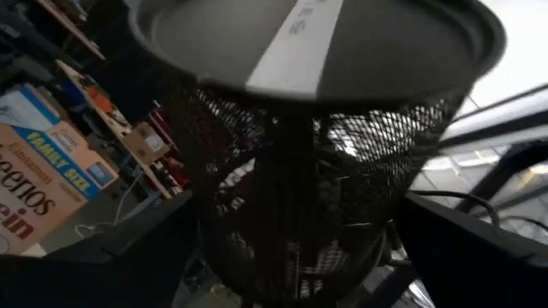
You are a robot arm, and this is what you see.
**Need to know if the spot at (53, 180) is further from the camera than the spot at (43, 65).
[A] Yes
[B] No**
B

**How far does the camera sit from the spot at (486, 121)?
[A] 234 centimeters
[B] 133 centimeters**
B

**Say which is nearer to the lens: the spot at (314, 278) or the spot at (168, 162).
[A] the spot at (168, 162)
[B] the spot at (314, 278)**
B

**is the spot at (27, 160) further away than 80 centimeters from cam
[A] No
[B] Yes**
A

